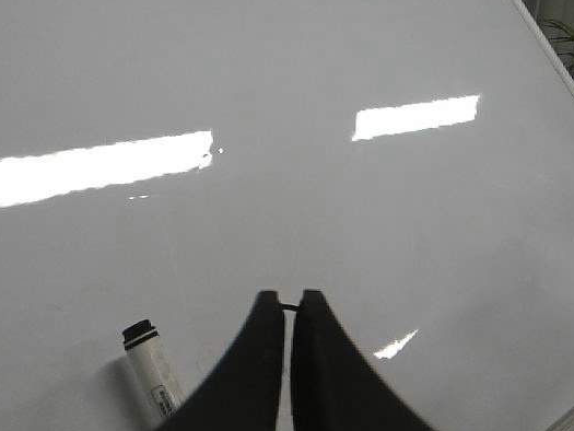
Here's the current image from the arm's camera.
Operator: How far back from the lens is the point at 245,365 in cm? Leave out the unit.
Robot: 8.4
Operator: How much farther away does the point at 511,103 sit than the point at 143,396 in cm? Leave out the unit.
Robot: 27.9
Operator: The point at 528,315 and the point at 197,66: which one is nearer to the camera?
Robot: point at 197,66
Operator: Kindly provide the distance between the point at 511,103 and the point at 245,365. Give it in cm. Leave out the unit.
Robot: 54.2
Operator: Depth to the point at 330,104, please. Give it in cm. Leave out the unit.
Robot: 41.4
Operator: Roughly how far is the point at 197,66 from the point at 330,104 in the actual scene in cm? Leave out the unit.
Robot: 10.9
